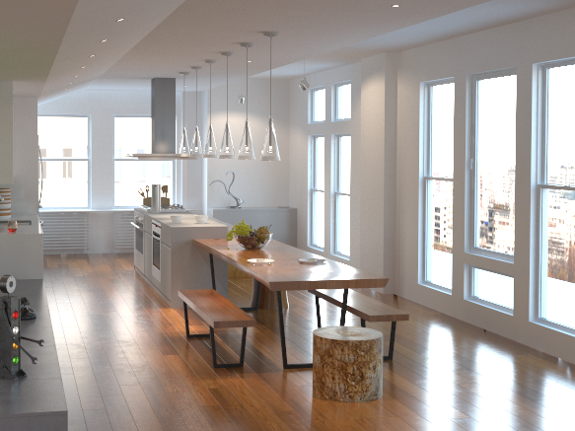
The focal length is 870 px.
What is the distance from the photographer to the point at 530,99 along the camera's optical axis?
7.40 meters

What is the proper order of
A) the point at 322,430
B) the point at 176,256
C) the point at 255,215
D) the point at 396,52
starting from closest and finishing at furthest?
the point at 322,430 < the point at 176,256 < the point at 396,52 < the point at 255,215

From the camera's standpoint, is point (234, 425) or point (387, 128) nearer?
point (234, 425)

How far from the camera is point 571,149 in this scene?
7092 millimetres

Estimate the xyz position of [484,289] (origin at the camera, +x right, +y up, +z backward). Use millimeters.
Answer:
(1807, -676, -8326)

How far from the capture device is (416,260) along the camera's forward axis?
9.49m

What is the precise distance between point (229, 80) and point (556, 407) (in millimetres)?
6786

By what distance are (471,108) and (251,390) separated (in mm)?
3833

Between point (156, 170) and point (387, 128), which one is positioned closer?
point (387, 128)

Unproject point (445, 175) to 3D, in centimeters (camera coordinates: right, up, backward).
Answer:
(159, 42, -909)

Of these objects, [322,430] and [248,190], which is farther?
[248,190]

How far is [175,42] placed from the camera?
7.31m

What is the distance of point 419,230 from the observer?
30.9 feet

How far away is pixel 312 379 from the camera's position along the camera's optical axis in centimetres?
629

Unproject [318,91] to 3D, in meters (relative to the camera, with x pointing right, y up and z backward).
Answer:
(0.43, 1.79, -12.59)

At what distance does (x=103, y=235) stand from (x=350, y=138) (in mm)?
4472

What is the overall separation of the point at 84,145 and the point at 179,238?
5138 mm

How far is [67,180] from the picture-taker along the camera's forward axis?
13311 millimetres

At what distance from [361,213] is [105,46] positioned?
481 cm

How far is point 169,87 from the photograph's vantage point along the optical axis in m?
10.9

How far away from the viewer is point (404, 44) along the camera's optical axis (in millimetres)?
9112

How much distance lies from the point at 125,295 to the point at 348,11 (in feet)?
16.4

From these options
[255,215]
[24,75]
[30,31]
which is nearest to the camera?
[30,31]
